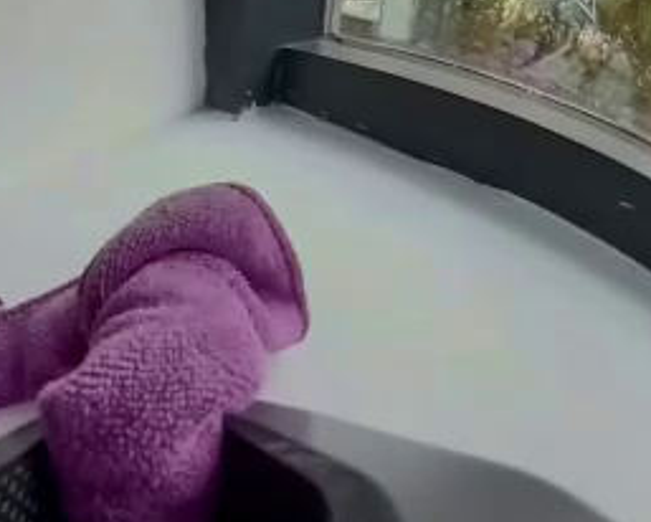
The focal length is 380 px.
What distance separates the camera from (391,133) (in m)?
0.291

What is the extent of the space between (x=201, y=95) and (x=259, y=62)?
0.192ft

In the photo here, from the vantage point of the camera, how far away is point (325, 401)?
0.150 meters

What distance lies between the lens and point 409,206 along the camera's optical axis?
0.813 feet

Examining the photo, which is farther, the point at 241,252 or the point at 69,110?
the point at 69,110

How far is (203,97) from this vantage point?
297mm

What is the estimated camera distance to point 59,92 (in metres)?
0.181

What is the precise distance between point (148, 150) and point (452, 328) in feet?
0.700

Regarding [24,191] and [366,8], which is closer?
[24,191]

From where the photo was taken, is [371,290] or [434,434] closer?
[434,434]

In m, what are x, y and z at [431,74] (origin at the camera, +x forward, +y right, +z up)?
(0.289, 0.088, 0.135)

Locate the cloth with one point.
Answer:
(135, 363)

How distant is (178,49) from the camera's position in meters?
0.248

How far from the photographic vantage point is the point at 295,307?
0.430 feet

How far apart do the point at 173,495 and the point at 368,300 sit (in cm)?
13.5

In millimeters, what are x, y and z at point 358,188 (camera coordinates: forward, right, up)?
(252, 22, 44)

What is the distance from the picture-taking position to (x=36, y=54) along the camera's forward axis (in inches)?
6.11

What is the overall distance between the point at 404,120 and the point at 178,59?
0.175 metres
